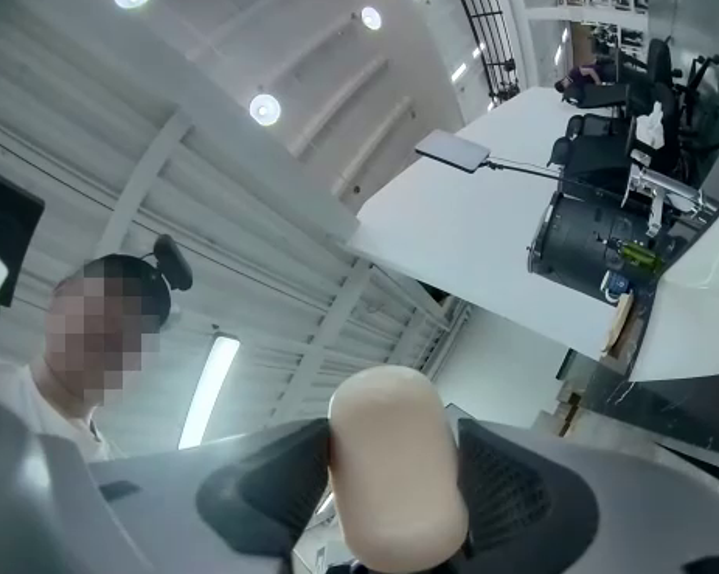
Operator: What distance is the spot at pixel (x=264, y=314) from the camera at, in m? Return JSON.
Robot: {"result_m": 2.12}
Operator: From where this photo was taken, how far away is the spot at pixel (x=597, y=385), in m? Return JSON.
Robot: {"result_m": 0.46}
Operator: From where this photo was taken, how far away is the spot at pixel (x=489, y=134), in m? Return JSON.
Robot: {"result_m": 2.58}
Operator: What is the depth value of the spot at pixel (x=593, y=332), in m? Return JSON.
Robot: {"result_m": 0.85}
Operator: What's the distance from my viewpoint to the spot at pixel (x=510, y=349), in m? Return JSON.
Robot: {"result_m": 4.10}
